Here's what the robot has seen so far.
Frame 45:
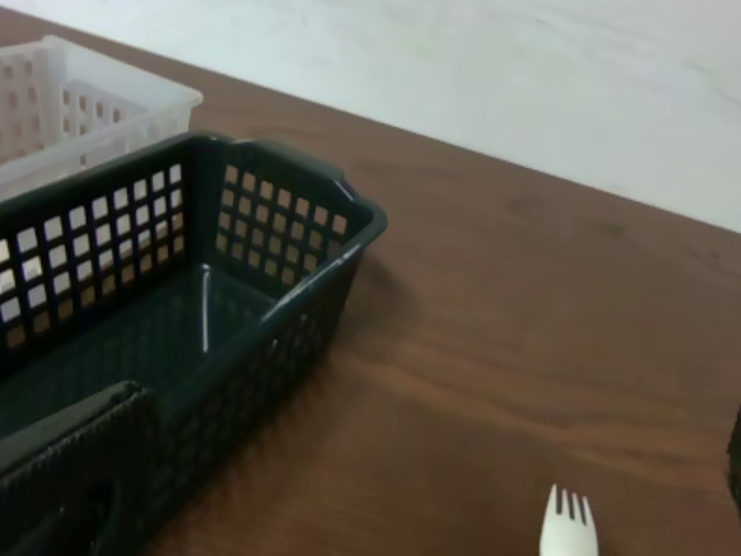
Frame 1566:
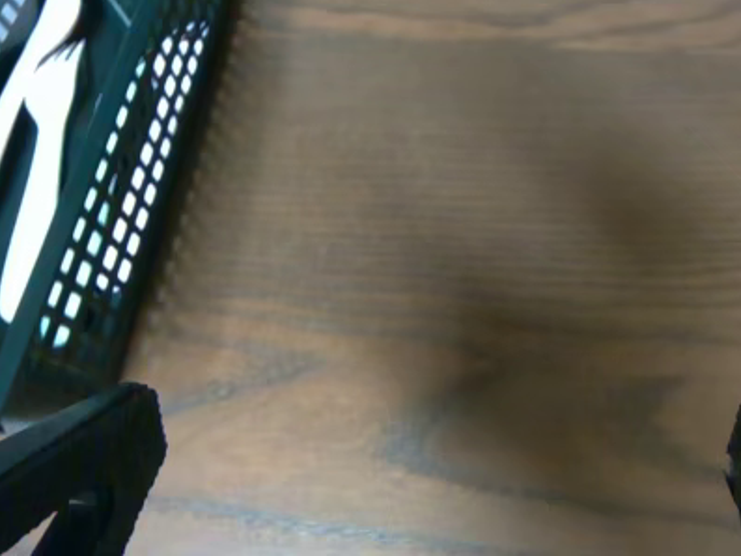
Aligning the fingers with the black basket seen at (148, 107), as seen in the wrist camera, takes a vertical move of 0.3 inches up.
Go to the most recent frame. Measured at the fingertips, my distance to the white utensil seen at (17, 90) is 12.8 inches.
